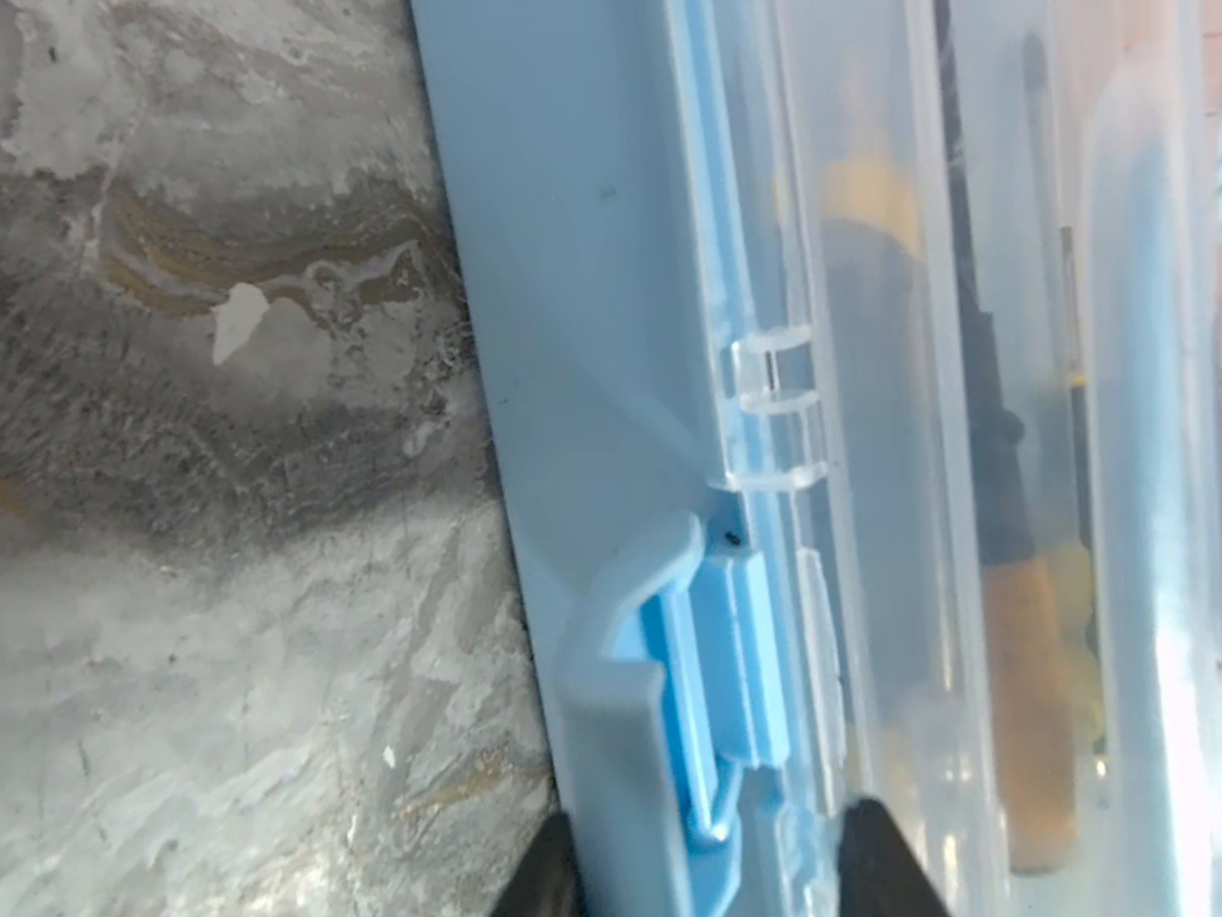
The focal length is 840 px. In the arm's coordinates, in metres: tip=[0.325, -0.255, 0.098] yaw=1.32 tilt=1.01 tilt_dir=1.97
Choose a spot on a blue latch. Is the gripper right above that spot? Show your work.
Blue latch: at (720, 663)
Going straight down, the gripper lands at: (315, 712)
Error right in the image ~ 0.018 m
Error up in the image ~ 0.015 m
Image right, in the arm's axes = (cos(yaw), sin(yaw)) = (cos(1.32), sin(1.32)) = (0.248, 0.969)
Image up, in the arm's axes = (-sin(yaw), cos(yaw)) = (-0.969, 0.248)
Move = error right * image right + error up * image up = 0.018 * (0.248, 0.969) + 0.015 * (-0.969, 0.248) = (-0.010, 0.021) m
Target = tip + move = (0.325, -0.255) + (-0.010, 0.021) = (0.315, -0.234) m
Length of the move = sqrt((-0.010)**2 + 0.021**2) = 0.023 m
Lined up (within 0.02 m)? 0.023 >= 0.02, so no
